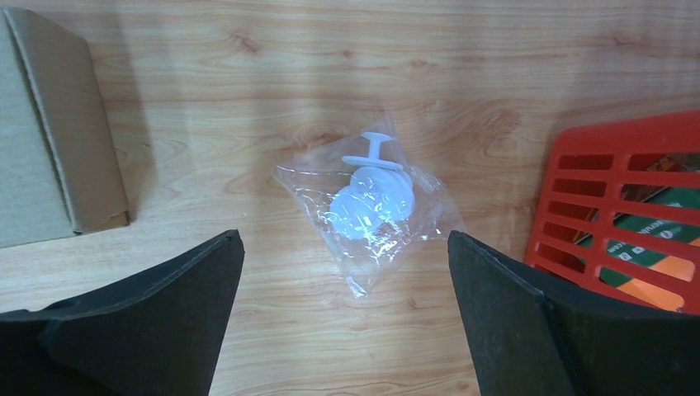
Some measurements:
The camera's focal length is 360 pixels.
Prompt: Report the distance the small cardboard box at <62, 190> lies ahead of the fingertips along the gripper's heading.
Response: ~1.3cm.

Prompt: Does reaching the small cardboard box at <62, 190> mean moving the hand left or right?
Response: Left.

